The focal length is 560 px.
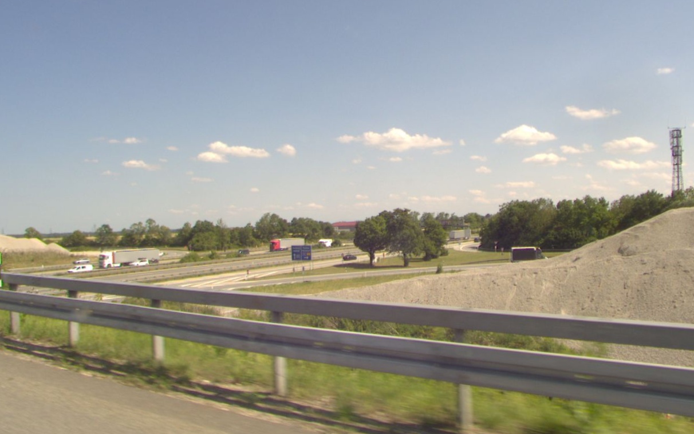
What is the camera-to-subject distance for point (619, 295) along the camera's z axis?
32756mm

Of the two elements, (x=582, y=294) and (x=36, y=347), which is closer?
(x=36, y=347)

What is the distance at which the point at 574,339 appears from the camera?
101 feet

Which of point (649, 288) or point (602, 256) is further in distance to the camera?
point (602, 256)

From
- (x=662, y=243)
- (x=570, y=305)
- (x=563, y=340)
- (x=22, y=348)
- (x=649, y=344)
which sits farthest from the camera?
(x=662, y=243)

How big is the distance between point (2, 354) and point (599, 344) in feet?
95.9

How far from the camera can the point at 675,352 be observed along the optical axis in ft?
89.5

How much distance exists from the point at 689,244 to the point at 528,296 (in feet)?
42.4

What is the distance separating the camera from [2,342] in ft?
28.6

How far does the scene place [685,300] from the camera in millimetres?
30061

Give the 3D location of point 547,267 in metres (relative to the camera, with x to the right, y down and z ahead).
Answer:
(16.73, 4.03, 46.24)

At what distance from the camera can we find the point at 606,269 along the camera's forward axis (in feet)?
116

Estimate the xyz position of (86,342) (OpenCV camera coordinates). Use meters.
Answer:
(-3.76, 1.74, 8.21)

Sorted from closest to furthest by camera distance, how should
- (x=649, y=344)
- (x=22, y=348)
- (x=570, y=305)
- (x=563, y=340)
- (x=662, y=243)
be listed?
(x=22, y=348), (x=649, y=344), (x=563, y=340), (x=570, y=305), (x=662, y=243)

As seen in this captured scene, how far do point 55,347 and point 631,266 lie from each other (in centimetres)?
3420

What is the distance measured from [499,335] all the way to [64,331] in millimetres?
26820

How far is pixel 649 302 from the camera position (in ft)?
102

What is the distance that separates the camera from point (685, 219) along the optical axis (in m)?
41.3

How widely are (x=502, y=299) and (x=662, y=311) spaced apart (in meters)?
9.99

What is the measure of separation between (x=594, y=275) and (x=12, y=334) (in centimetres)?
3363

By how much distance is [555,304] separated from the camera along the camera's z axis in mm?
34899

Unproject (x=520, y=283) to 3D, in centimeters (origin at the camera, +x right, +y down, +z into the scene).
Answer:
(1190, 434, 3795)

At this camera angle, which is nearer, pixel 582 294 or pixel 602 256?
pixel 582 294
